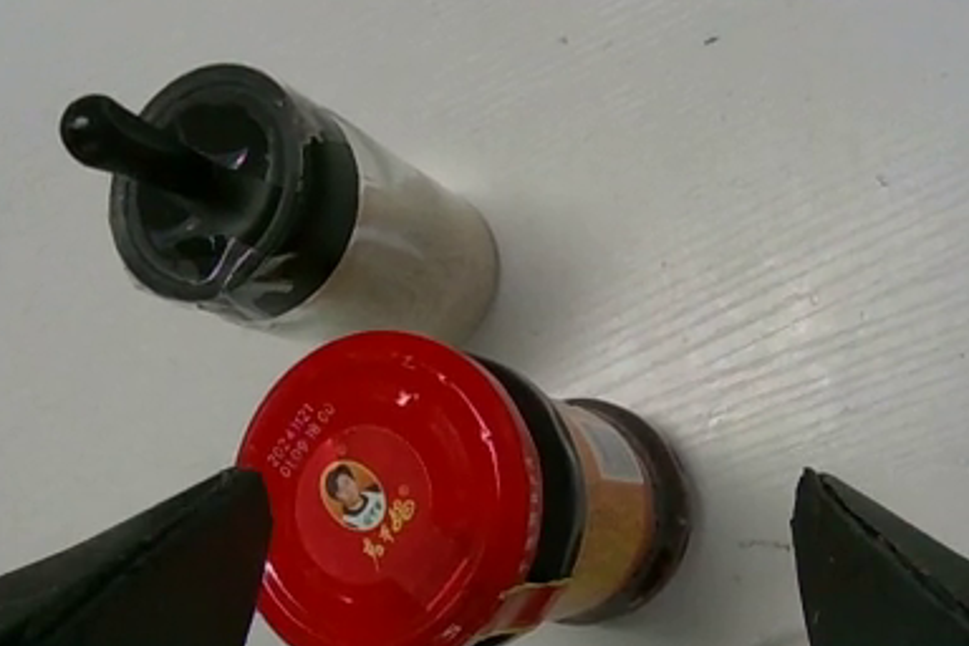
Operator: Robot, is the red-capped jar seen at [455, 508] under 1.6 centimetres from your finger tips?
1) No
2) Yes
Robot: 1
